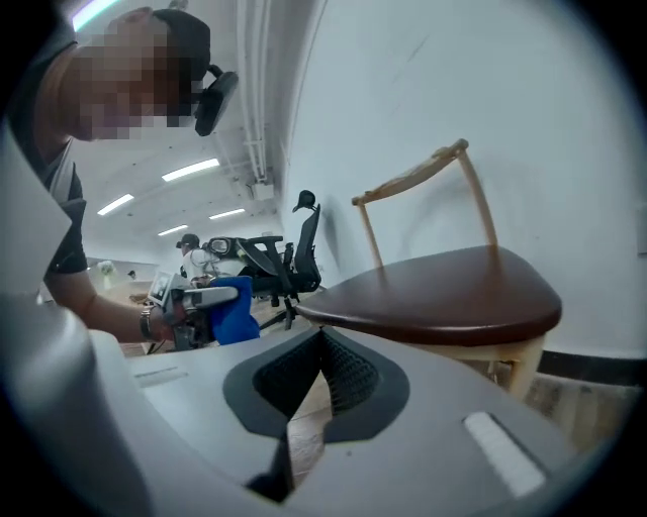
**Question:** What's the 3D distance the point at <356, 181> to the point at <444, 245>?
**Answer:** 61 centimetres

**Question:** Is the point at <246, 314> located more distant from the camera compared to the point at <356, 181>? Write 1 for yes and 0 for no.
**Answer:** 0

**Question:** closer to camera: the point at <291, 363> or the point at <254, 179>?
**Answer:** The point at <291, 363>

**Question:** How far back from the lens is the point at <332, 353>?
**Answer:** 9 centimetres

**Question:** What's the z-distance of the point at <324, 284> from the camera?
**Answer:** 223 centimetres

**Question:** Estimate the distance from the camera to the point at <444, 245>.
**Answer:** 45 centimetres

